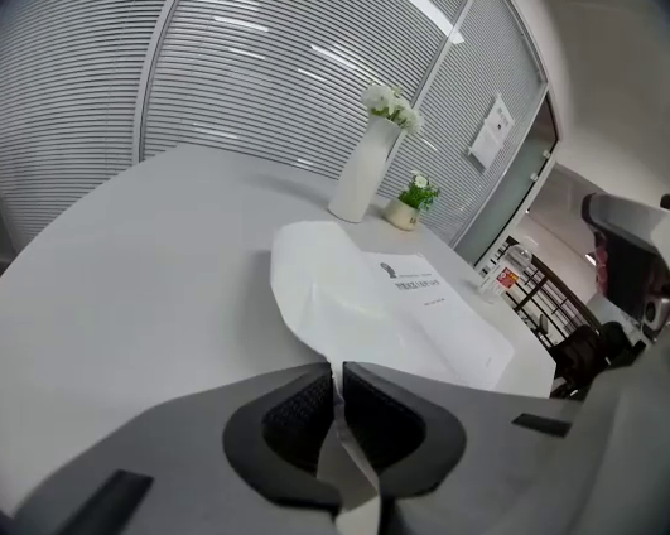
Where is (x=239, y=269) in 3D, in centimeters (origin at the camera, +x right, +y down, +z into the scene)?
(-10.7, 0.2, 20.1)

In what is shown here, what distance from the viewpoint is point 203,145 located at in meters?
0.597

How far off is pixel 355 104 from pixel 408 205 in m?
0.554

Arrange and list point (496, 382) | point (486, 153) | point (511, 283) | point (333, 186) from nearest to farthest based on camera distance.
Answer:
point (496, 382)
point (511, 283)
point (333, 186)
point (486, 153)

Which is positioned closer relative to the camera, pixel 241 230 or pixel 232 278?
pixel 232 278

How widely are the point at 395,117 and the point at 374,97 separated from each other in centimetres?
6.1

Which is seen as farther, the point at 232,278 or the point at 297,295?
the point at 232,278

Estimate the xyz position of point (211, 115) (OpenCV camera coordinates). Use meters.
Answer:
(-0.474, -0.580, 0.535)

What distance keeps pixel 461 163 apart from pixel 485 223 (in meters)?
1.389

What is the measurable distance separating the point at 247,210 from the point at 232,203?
34mm

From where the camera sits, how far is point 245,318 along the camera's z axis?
0.158 metres

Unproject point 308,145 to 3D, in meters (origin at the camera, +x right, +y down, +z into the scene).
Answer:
(-0.118, -0.535, 0.748)

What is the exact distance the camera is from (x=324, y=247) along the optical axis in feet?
0.578

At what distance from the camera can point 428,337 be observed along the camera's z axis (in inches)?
8.22

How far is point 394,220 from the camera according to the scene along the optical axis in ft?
1.912

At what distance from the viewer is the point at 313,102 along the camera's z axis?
63.1cm

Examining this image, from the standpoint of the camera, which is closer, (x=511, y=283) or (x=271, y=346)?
(x=271, y=346)

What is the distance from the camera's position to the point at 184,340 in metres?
0.121

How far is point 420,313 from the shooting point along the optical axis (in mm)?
243

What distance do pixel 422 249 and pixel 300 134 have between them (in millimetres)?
677

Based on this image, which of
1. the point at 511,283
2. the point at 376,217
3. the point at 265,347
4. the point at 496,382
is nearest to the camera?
the point at 265,347

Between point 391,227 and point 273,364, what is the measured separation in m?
0.516

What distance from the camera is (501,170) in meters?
1.191
